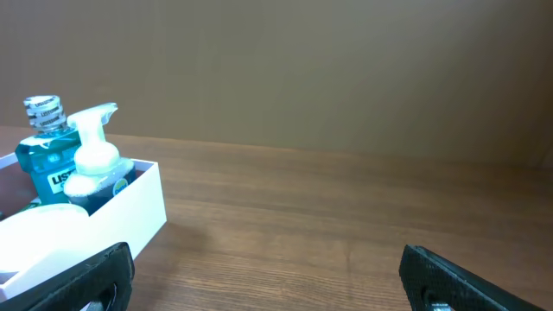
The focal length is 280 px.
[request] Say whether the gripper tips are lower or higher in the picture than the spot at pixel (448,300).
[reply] The gripper tips are higher in the picture.
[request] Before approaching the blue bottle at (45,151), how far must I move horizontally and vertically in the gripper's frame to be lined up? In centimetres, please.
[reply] Shift 24.1 centimetres left and 4.7 centimetres down.
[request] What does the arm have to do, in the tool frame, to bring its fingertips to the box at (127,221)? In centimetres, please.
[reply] It's 16.1 centimetres left, 12.2 centimetres down and 17.4 centimetres forward.
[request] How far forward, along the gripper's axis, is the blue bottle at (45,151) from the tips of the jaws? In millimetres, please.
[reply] Estimated 192 millimetres.
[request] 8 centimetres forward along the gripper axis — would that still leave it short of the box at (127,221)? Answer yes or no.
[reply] Yes
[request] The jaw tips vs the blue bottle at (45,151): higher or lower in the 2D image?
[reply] The jaw tips are lower in the 2D image.
